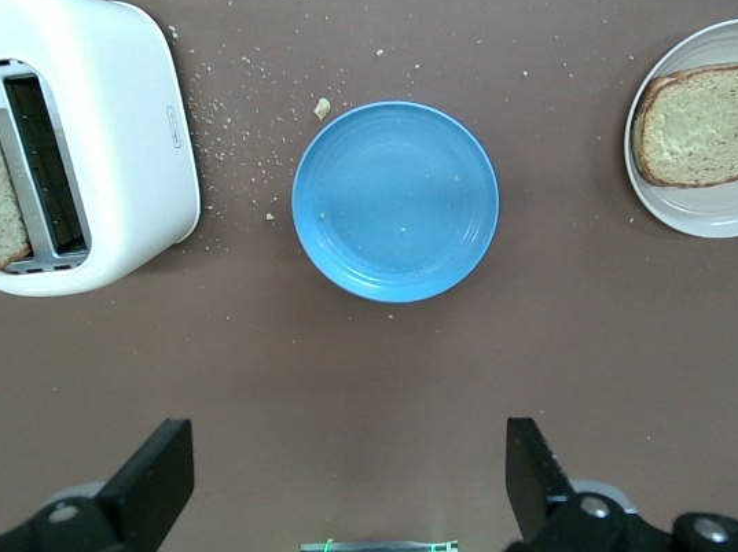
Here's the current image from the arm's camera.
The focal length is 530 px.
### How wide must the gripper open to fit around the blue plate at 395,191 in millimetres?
197mm

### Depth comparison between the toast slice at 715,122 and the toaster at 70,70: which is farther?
The toast slice

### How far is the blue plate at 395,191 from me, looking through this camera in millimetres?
526mm

